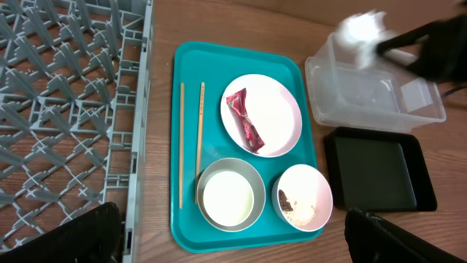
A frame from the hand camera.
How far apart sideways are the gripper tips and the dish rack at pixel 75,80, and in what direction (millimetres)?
278mm left.
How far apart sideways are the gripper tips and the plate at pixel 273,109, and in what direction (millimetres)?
86mm right.
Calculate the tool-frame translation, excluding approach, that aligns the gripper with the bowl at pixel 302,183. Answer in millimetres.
140mm right and 235mm down.
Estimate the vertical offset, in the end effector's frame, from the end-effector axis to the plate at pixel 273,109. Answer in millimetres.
116mm down.
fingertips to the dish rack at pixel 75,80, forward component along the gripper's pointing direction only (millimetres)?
337mm.
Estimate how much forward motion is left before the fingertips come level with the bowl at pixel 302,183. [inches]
12.6in.
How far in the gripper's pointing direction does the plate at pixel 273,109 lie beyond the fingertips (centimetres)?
42.5cm.
